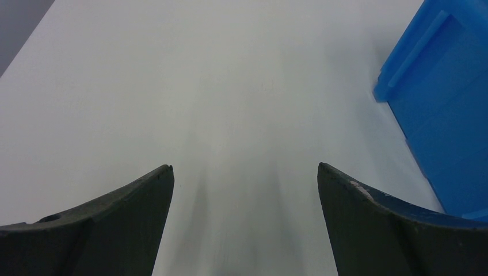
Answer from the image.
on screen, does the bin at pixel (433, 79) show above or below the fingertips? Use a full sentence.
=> The bin at pixel (433, 79) appears above the fingertips in the picture.
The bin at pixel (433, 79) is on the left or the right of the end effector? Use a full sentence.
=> To reach the bin at pixel (433, 79), the hand has to go right.
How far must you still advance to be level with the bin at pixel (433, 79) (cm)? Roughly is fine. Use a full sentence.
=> Depth-wise, along the approach, the bin at pixel (433, 79) lies in front of the fingers by 8 centimeters.
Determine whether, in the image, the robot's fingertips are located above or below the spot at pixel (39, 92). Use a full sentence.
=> In the image, the robot's fingertips are below the spot at pixel (39, 92).
